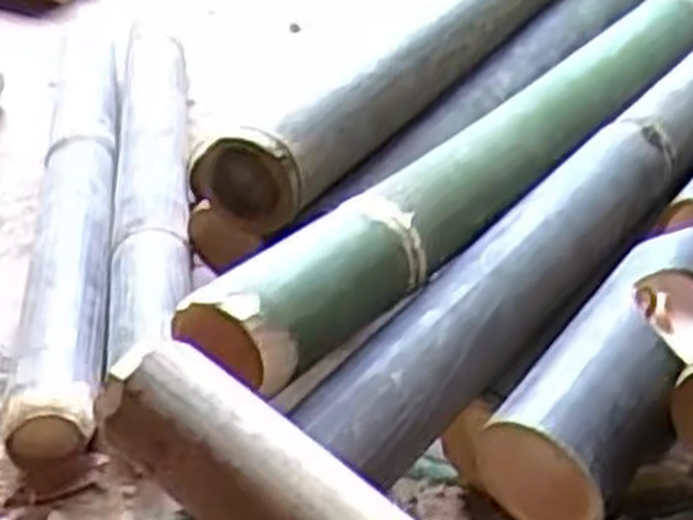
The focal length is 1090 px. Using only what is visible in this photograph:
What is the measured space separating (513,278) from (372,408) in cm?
14.3

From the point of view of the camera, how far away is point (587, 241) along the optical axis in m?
0.711

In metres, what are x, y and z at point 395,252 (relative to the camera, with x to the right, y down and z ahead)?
(0.028, -0.005, 0.622)

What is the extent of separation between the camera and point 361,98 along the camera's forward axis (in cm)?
83.1

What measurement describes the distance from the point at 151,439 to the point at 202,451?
28 millimetres

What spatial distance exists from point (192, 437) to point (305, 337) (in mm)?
115

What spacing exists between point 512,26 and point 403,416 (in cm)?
57.9

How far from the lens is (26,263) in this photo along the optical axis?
2.896ft

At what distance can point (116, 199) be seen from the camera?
0.915 metres

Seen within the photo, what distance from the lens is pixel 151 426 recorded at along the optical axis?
471 millimetres

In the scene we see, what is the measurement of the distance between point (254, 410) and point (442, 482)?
244 mm

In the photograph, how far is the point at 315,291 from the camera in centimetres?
57.2

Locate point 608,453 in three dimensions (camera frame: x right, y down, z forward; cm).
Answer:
(13.2, 9.8, 55.3)

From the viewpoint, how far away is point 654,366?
603mm

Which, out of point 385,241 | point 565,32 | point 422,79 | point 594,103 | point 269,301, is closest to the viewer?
point 269,301

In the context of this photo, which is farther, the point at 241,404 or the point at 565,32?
the point at 565,32

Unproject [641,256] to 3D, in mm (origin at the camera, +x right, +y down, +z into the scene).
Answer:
(181, -2, 671)

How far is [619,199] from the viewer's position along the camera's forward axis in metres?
0.748

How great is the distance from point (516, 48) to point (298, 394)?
1.805 ft

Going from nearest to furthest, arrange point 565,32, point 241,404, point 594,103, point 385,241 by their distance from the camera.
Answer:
1. point 241,404
2. point 385,241
3. point 594,103
4. point 565,32

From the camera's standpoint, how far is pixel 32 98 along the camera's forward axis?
117.7 centimetres

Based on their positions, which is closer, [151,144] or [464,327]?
[464,327]

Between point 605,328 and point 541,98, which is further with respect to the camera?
point 541,98
